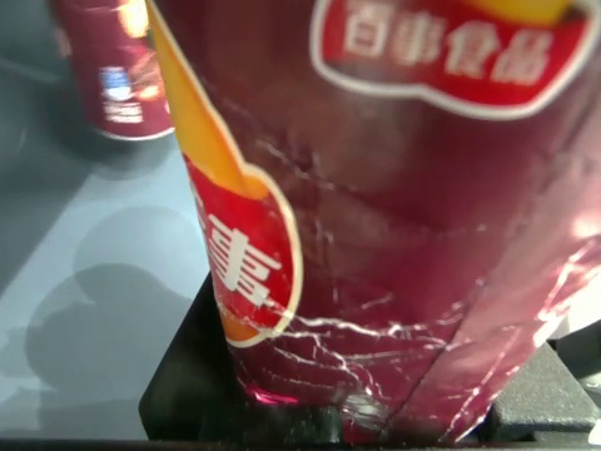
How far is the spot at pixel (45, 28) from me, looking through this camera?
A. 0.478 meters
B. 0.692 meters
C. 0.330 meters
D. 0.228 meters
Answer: C. 0.330 meters
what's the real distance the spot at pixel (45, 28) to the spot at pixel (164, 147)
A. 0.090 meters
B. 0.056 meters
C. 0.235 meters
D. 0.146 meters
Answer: D. 0.146 meters
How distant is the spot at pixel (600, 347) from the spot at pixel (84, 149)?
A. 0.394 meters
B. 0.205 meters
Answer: A. 0.394 meters
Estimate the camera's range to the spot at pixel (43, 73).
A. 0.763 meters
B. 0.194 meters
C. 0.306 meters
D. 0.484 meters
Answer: C. 0.306 meters
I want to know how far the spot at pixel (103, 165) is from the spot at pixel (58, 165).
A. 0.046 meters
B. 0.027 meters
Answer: B. 0.027 meters
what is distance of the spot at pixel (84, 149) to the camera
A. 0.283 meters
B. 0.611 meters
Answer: A. 0.283 meters
